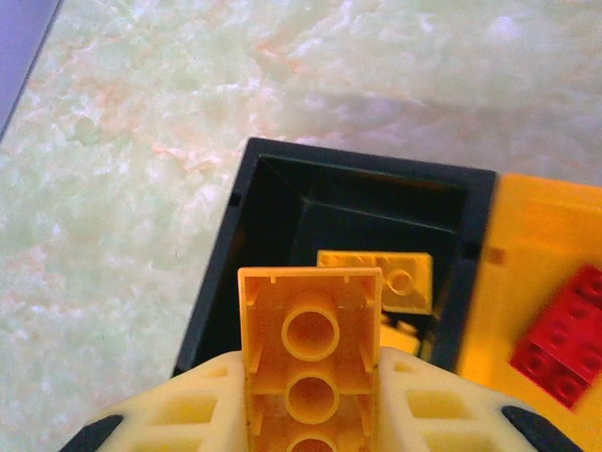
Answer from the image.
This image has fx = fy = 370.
Input: What is the distance between the camera and the point at (6,162)?
Output: 14.9 inches.
Input: What is the distance between the camera and the orange-yellow lego at (310,325)?
Output: 3.6 inches.
Input: What is the distance between the camera and the orange container at (538,240)?
Output: 7.3 inches.
Input: What is the distance between the camera and the black container at (246,235)?
Output: 7.6 inches.
Input: What is the distance between the camera and the red lego at (561,345)?
Output: 6.8 inches.
